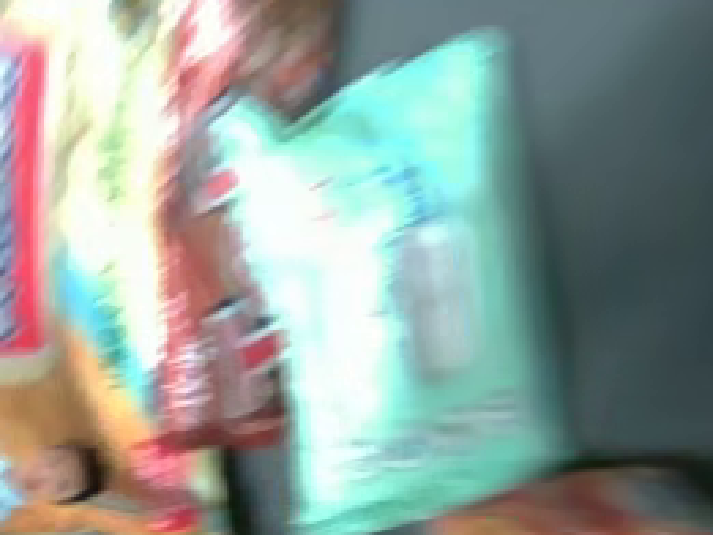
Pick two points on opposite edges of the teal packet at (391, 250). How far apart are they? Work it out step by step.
Real size ~ 12.2 cm
Edge pixels: (356, 83), (445, 508)
Size in the image = sqrt((445 - 356)**2 + (508 - 83)**2) = 434 px
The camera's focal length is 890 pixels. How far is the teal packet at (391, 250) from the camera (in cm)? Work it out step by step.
Distance = focal length * real size / size in the image = 890 * 12.2 / 434 = 25.0 cm
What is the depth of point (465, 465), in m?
0.25
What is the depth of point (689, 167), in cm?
25.4
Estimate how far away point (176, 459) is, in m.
0.26
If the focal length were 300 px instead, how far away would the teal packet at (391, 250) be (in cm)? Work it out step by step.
Distance = focal length * real size / size in the image = 300 * 12.2 / 434 = 8.4 cm
